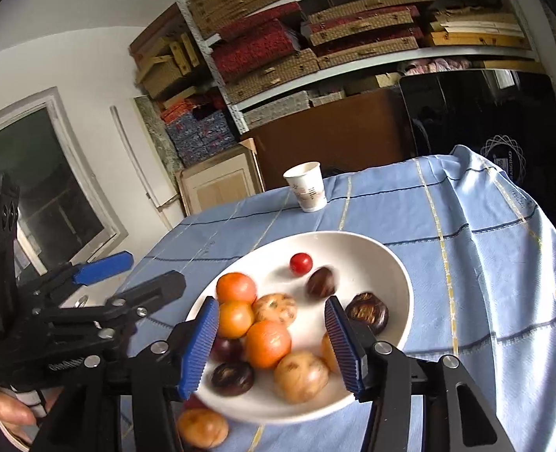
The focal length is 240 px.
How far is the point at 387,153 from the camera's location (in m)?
1.093

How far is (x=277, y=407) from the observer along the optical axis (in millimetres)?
158

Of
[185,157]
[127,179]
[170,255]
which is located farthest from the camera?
[185,157]

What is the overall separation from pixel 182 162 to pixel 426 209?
172.5cm

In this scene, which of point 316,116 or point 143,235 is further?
point 143,235

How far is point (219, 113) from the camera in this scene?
1397 mm

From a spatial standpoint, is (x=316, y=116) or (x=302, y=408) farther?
(x=316, y=116)

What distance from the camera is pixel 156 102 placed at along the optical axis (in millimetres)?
1486

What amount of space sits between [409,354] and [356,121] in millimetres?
1141

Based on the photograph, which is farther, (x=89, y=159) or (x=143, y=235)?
(x=143, y=235)

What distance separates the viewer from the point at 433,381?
0.055 meters

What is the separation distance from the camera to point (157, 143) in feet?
4.984

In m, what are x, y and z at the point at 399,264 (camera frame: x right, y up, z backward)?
(0.123, -0.037, -0.220)

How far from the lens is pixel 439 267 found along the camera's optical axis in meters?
0.231

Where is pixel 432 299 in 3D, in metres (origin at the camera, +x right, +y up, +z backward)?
(0.160, -0.073, -0.203)

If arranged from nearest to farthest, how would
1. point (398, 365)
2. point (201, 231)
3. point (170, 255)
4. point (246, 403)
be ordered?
point (398, 365) < point (246, 403) < point (170, 255) < point (201, 231)

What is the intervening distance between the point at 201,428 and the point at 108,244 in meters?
1.431

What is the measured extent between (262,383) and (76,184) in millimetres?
1560

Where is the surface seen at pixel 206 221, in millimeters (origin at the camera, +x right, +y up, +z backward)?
(-202, 13, -662)

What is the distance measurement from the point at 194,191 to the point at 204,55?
35.66 inches

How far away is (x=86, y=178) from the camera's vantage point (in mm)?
1130

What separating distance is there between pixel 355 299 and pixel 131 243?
1.485 metres

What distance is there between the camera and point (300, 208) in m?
0.509
